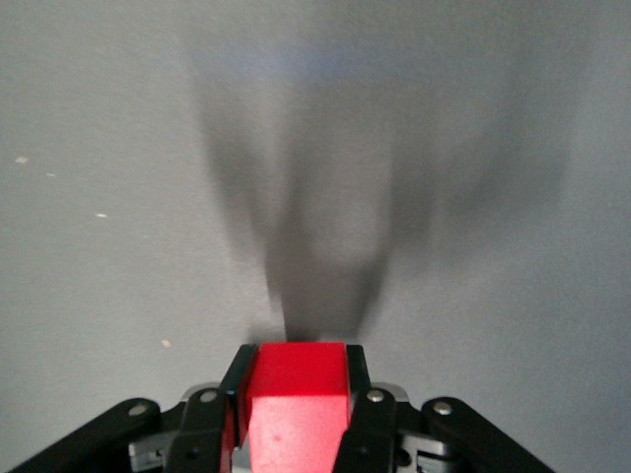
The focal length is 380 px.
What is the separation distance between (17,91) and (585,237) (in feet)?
0.75

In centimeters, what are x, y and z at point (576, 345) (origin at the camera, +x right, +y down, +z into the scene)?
(11.8, 4.9, 17.2)

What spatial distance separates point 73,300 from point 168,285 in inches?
1.94

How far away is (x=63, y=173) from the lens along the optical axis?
156mm

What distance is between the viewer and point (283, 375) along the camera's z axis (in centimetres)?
13.3

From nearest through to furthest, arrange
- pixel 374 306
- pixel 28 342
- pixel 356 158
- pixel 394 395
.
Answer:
pixel 394 395 < pixel 356 158 < pixel 374 306 < pixel 28 342

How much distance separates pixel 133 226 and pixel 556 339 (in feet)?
0.64

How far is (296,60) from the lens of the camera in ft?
0.44

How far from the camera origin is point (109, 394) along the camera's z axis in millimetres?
203

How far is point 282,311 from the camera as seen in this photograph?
0.17 metres

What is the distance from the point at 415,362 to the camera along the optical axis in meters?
0.18

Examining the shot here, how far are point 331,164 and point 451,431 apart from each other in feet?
0.32

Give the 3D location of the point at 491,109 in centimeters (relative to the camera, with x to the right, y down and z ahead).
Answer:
(6.2, -4.6, 13.5)

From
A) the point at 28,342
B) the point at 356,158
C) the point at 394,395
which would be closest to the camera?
the point at 394,395

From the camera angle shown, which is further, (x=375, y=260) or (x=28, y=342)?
(x=28, y=342)

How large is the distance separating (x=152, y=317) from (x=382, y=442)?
133 millimetres

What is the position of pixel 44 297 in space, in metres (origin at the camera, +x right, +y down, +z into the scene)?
(-0.131, 0.028, 0.181)

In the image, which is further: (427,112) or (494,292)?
(494,292)

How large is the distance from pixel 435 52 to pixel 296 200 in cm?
7.3

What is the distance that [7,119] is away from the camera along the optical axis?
0.486ft

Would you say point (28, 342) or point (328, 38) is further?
point (28, 342)

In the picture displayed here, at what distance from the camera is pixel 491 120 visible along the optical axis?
13.7 cm

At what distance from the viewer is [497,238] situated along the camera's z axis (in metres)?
0.15
